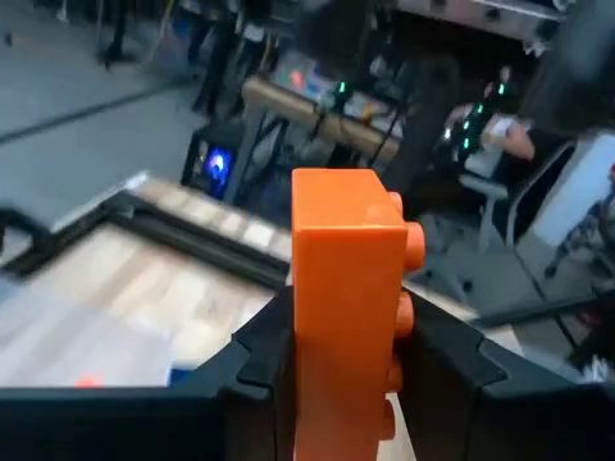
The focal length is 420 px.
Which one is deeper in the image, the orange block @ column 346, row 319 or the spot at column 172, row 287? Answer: spot at column 172, row 287
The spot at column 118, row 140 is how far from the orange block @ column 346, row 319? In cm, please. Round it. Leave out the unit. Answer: 308
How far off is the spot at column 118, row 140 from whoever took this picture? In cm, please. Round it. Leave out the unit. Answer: 280
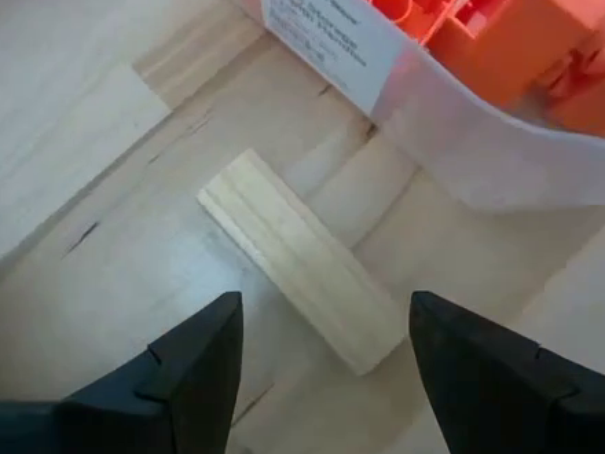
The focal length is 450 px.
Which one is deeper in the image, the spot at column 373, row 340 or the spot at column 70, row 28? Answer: spot at column 70, row 28
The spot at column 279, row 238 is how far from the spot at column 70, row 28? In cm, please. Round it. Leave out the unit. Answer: 11
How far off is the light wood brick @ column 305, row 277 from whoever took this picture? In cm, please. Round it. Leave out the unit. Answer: 14
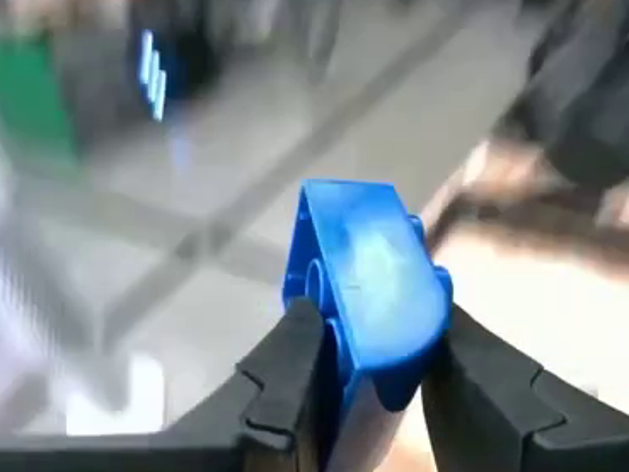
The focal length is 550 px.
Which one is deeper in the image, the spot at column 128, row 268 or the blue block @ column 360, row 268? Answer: spot at column 128, row 268
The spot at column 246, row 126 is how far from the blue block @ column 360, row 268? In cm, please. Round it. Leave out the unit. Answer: 329
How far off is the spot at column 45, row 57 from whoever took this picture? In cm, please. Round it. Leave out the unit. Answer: 296
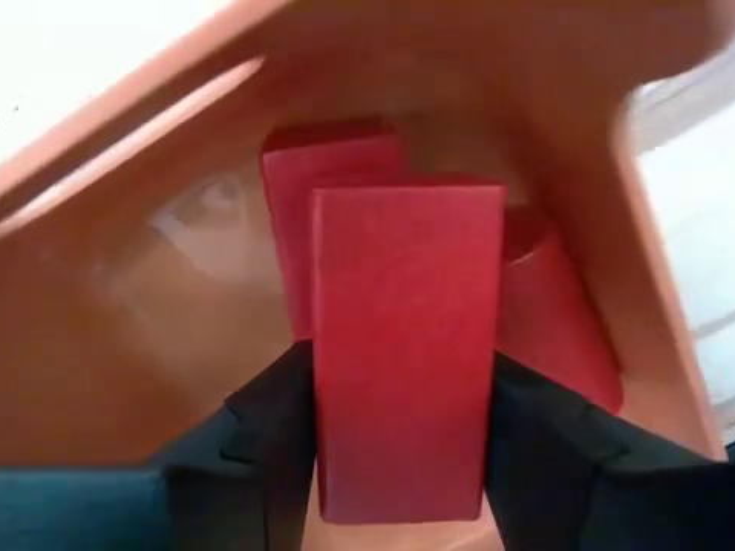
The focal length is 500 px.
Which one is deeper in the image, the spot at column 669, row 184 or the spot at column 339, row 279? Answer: spot at column 669, row 184
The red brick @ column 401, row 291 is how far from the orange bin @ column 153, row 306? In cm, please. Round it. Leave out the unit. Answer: 11
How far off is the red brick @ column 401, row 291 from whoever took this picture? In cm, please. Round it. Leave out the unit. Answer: 8
